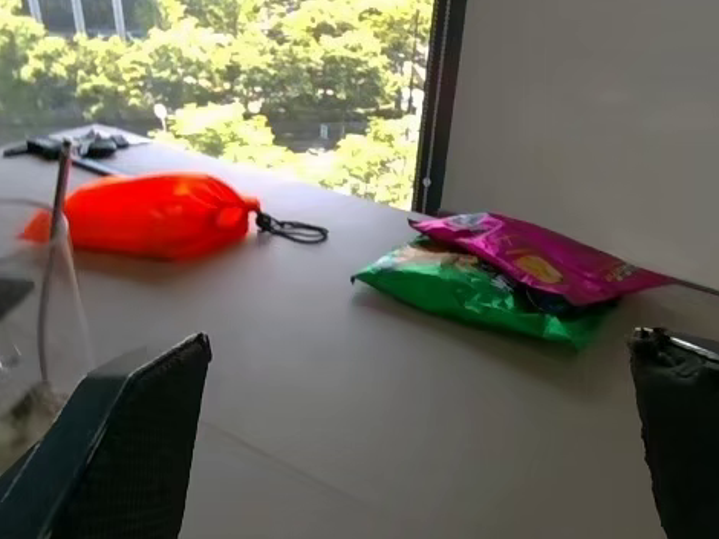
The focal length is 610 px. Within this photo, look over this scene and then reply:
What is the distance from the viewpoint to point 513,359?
47.0 cm

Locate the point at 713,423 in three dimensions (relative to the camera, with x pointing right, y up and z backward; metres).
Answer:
(0.044, -0.019, -0.073)

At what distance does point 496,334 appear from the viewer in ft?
1.633

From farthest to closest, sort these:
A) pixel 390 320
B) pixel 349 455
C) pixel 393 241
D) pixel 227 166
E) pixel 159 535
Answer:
pixel 227 166
pixel 393 241
pixel 390 320
pixel 349 455
pixel 159 535

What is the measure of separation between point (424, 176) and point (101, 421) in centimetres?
80.4

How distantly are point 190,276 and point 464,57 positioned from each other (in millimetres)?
453

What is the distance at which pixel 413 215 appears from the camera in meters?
0.685

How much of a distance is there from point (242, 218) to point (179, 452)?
54.0 centimetres

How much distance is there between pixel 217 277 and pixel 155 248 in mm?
70

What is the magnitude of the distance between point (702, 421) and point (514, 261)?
45.1 centimetres

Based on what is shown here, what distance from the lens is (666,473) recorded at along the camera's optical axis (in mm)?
84

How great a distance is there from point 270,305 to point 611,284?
288mm

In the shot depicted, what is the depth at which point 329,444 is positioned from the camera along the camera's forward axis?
0.371m

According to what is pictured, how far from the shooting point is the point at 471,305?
49.4 cm

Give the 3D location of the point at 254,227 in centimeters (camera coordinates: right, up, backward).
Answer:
(-10.8, 4.3, -64.5)

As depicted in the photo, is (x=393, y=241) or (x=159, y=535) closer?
(x=159, y=535)

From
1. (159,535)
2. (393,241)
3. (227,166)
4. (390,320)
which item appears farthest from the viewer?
(227,166)

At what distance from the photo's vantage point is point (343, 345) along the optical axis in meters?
0.469

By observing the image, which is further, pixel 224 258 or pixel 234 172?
pixel 234 172

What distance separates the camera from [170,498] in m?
0.078

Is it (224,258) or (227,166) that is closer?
(224,258)

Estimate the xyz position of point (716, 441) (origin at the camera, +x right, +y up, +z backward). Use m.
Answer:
(0.044, -0.021, -0.072)

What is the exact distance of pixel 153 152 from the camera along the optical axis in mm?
837
